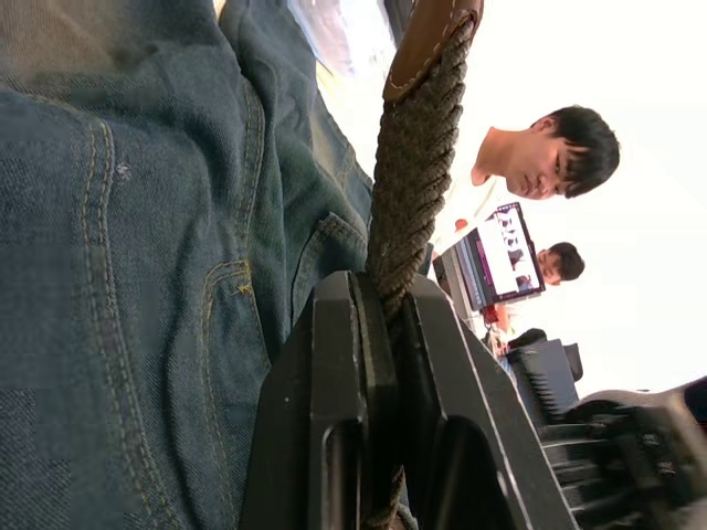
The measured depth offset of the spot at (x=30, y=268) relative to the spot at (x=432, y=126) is 5 centimeters.
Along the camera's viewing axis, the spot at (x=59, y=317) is 13 centimeters out.
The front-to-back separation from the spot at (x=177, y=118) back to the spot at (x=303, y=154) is 9 centimeters.
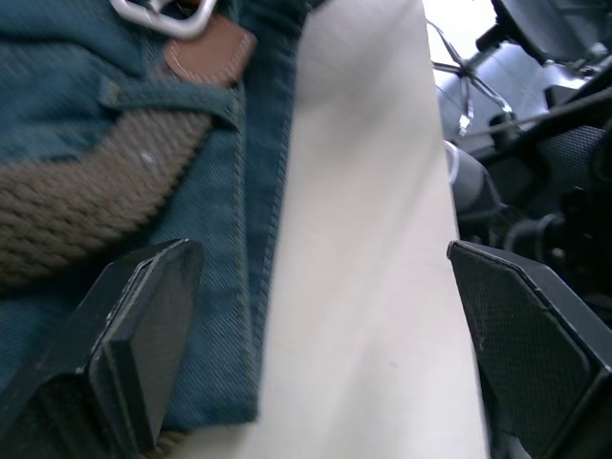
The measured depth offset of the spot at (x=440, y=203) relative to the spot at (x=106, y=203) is 9 centimeters.
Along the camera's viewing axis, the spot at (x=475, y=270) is 9 centimeters out.
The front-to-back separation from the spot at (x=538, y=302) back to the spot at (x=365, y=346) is 9 centimeters.
